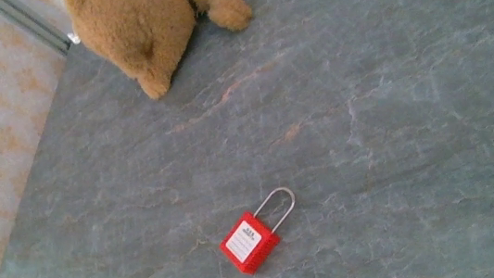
### Give me a length estimate for the padlock at (250, 241). Use centimetres. Answer in JSON.
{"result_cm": 8.8}

### Tell me how far into the scene the padlock at (250, 241) sits, measured from the camera. Use centimetres. Answer in JSON.
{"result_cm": 33.3}

### What's the grasp width for the padlock at (250, 241)? Use centimetres. Answer in JSON.
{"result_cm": 4.1}

